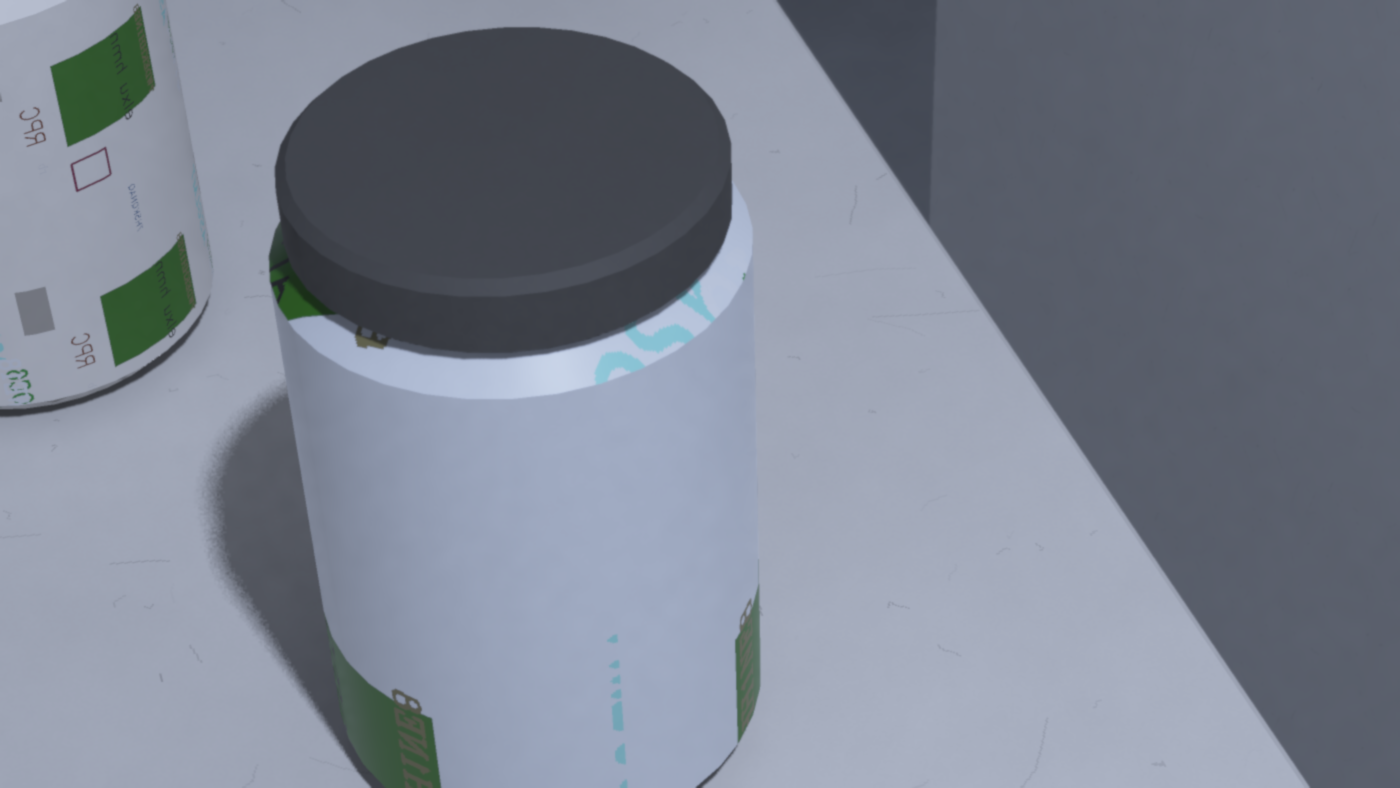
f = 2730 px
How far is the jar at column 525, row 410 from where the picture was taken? ~432 millimetres
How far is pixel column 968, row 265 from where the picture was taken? ~1284 millimetres
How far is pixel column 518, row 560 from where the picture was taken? ~453 millimetres
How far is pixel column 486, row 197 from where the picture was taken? ~437 millimetres
